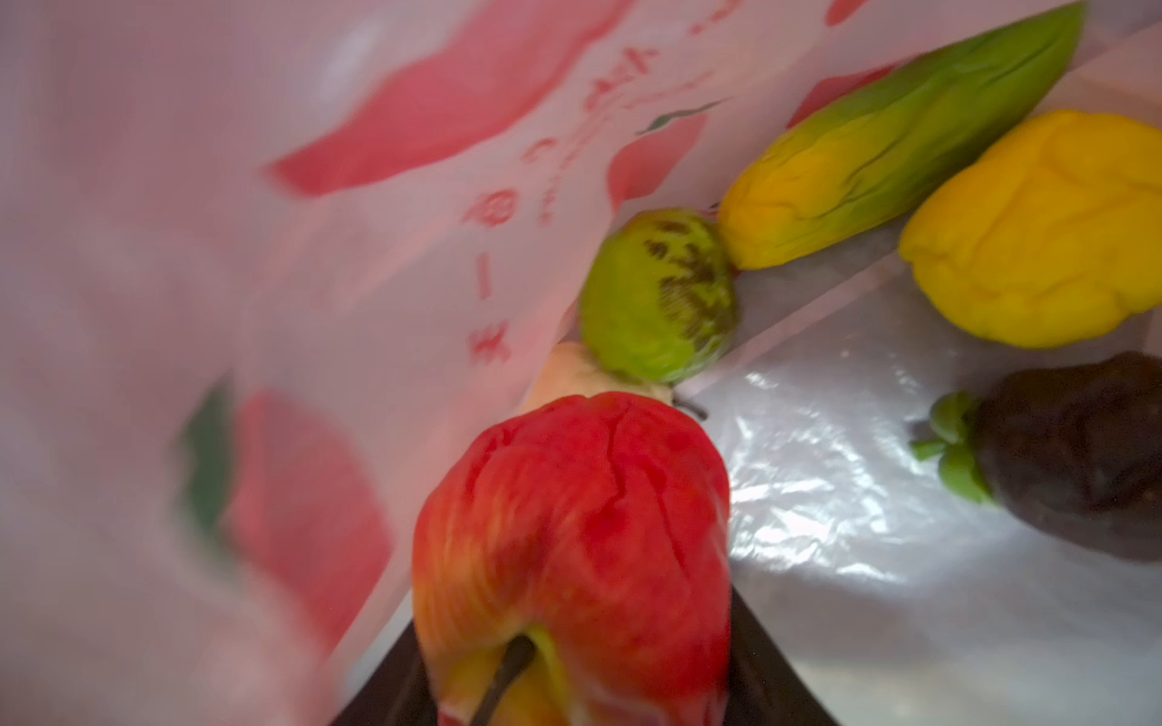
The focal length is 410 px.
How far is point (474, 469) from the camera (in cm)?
8.1
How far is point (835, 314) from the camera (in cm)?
19.3
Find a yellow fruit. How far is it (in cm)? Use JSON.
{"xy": [1038, 232], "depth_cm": 12.1}
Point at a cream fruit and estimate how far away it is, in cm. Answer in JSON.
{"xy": [579, 374], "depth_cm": 20.6}
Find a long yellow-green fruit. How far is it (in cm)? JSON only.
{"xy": [881, 146], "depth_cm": 15.0}
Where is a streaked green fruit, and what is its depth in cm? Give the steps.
Location: (661, 295)
Opposite edges: (579, 306), (735, 290)
Size in pixels = sqrt((735 - 579)^2 + (306 - 290)^2) = 157 px
Real size ≈ 6.7 cm
Depth = focal length * real size / size in pixels = 410 * 6.7 / 157 = 17.5 cm
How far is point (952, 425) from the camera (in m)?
0.153
